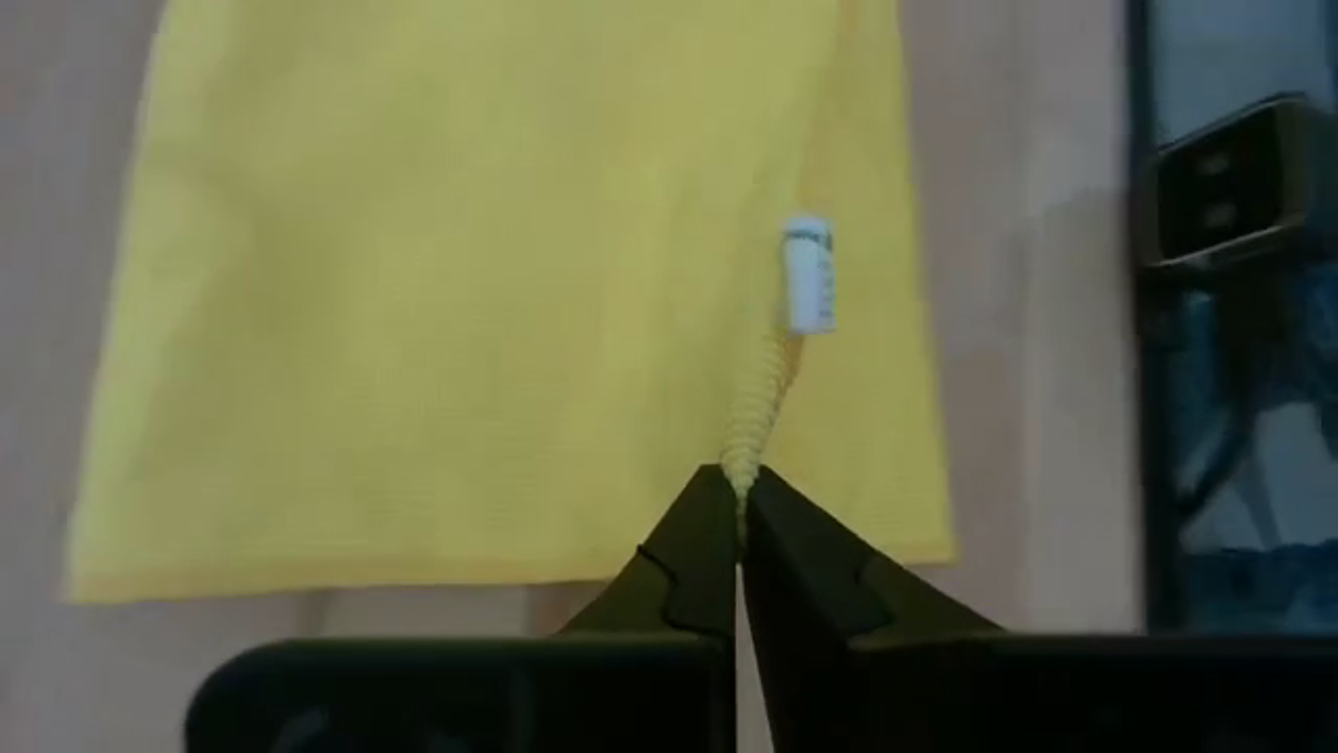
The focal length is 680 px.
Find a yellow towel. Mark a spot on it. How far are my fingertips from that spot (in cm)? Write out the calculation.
Where the fingertips would meet: at (737, 501), depth ≈ 11.0 cm
Yellow towel: at (467, 189), depth ≈ 17.0 cm
Ahead = object depth − fingertip depth = 17.0 − 11.0 = 6.0 cm
Right of the fingertips ≈ -6.2 cm
Down from the fingertips ≈ -6.8 cm
Straight-line distance = √(ahead² + right² + down²) = √(6.0² + (-6.2)² + (-6.8)²) = 11.0 cm
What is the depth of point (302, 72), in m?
0.16
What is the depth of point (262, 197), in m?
0.15
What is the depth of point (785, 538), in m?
0.08
